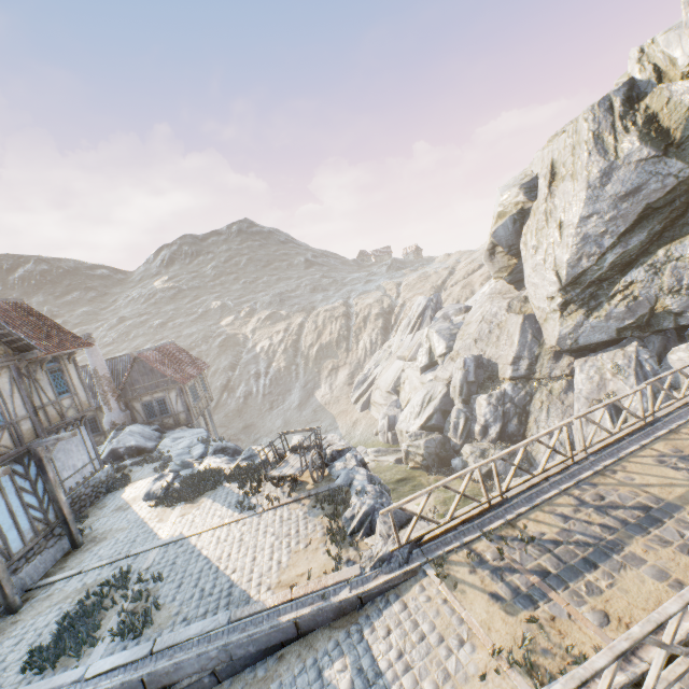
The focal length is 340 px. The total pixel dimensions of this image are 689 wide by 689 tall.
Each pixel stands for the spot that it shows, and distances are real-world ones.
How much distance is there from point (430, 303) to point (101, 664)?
130 feet

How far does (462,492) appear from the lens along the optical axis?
27.8 ft

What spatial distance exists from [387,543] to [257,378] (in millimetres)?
48117

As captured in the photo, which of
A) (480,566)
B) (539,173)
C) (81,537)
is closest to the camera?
(480,566)

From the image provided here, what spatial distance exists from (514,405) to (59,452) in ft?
88.1

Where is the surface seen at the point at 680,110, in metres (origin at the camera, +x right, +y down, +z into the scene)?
(16.08, -11.19, 16.47)

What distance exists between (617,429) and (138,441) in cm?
2304

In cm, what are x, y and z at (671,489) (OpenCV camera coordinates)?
(748, 332, 789)

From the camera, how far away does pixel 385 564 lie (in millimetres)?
7863

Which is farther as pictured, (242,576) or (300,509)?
(300,509)

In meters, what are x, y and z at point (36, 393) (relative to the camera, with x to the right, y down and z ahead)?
(-12.52, 1.99, 13.98)

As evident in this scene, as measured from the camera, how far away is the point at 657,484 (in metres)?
8.12

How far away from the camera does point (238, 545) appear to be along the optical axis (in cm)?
1015

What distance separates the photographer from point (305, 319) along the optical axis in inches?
2741

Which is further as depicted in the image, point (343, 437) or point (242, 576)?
point (343, 437)

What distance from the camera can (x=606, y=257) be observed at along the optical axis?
19.4 metres

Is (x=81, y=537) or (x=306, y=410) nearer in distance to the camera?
(x=81, y=537)

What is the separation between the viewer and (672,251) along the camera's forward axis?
1747cm

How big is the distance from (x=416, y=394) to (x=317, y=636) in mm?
27499

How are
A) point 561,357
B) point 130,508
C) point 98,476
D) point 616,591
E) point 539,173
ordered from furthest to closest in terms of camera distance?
1. point 539,173
2. point 561,357
3. point 98,476
4. point 130,508
5. point 616,591

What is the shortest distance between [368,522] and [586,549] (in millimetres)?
4936

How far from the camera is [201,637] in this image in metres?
7.32

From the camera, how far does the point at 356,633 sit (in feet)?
22.7
